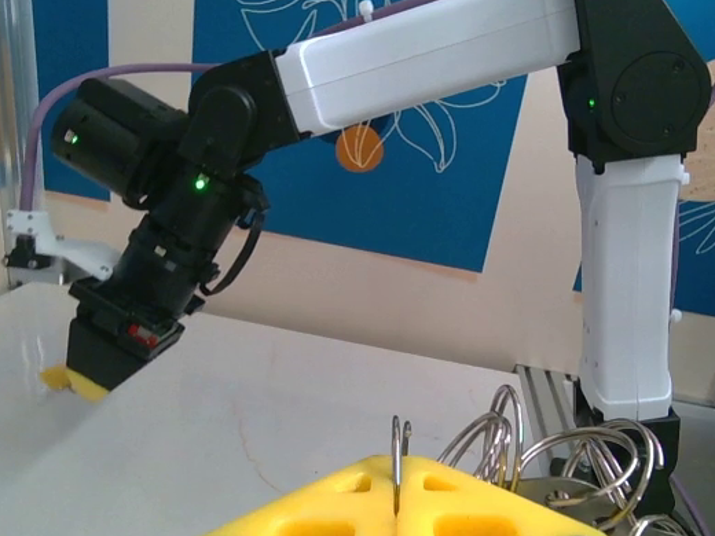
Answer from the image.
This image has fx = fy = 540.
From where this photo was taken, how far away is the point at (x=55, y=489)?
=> 17.5 inches
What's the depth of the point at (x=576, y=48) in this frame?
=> 12.1 inches
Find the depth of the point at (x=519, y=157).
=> 26.2 inches
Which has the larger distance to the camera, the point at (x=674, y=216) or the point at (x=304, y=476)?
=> The point at (x=304, y=476)
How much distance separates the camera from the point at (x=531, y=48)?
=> 12.3 inches
